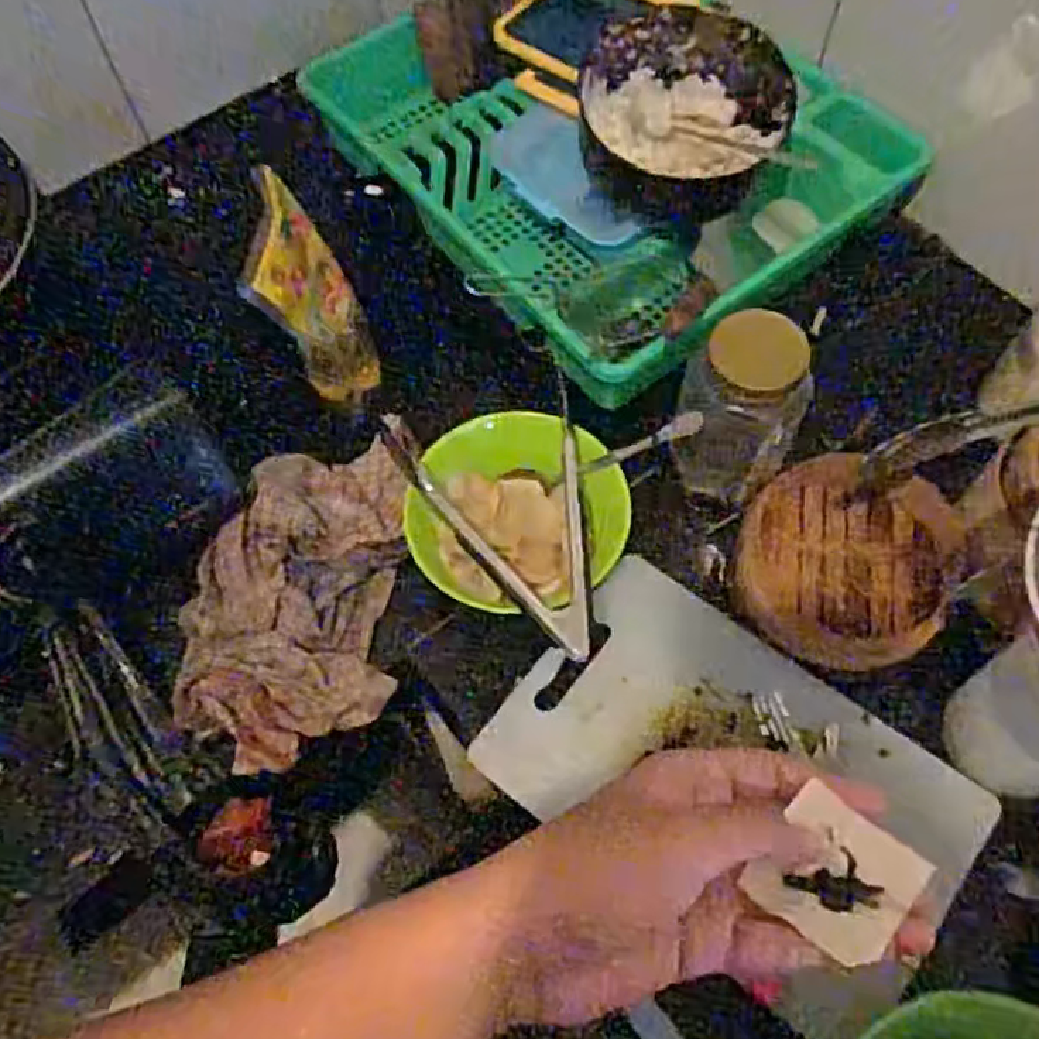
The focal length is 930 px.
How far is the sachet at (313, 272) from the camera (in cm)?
65.8
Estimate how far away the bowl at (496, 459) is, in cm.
65.7
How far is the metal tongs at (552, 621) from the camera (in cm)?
60.7
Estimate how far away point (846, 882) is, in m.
0.35
